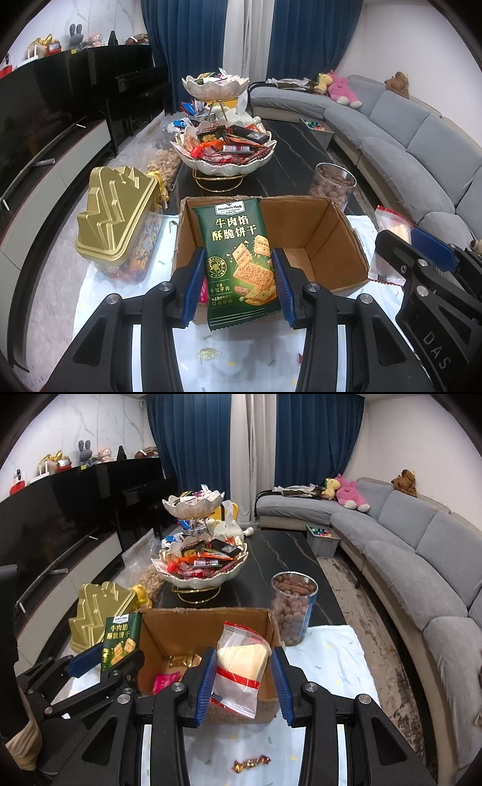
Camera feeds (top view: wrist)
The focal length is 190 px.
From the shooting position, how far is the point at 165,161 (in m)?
0.552

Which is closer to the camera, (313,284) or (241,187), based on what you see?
(313,284)

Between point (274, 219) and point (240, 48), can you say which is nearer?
point (274, 219)

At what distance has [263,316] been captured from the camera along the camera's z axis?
0.103 meters

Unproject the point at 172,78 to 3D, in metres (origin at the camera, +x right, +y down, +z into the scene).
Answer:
(-0.887, -1.686, 1.931)

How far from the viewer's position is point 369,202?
1.114 metres

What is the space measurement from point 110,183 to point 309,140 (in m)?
0.809

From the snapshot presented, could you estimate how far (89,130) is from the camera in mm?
995

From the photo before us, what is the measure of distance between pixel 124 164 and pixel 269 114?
4.680 feet

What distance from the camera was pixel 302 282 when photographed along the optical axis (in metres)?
0.083

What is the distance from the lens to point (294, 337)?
243mm

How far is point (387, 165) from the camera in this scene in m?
0.790

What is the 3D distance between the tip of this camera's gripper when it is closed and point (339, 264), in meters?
0.204

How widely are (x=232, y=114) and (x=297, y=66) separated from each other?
81.61 inches

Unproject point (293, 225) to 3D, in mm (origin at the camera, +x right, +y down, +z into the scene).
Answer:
(95, 35, 308)

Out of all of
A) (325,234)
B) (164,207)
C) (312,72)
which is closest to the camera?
(325,234)

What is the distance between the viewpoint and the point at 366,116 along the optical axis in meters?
1.539

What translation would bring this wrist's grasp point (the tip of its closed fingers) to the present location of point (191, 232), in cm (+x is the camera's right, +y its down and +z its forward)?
(-7.5, 1.0, 15.7)

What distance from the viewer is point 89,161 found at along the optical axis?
104.5cm

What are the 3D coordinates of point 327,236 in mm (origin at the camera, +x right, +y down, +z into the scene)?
(151, 54, 289)

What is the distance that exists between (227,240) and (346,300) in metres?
0.081

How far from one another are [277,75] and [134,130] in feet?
6.406

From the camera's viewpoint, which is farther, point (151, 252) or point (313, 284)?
point (151, 252)

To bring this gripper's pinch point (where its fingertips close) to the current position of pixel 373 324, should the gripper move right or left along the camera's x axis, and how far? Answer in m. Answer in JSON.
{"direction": "right", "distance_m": 0.056}

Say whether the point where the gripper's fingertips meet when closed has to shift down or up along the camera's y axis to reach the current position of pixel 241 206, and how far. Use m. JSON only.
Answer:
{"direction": "up", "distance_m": 0.034}

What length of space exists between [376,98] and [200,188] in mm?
2192

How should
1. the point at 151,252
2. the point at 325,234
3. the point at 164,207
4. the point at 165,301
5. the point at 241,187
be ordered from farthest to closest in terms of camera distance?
the point at 241,187, the point at 164,207, the point at 151,252, the point at 325,234, the point at 165,301
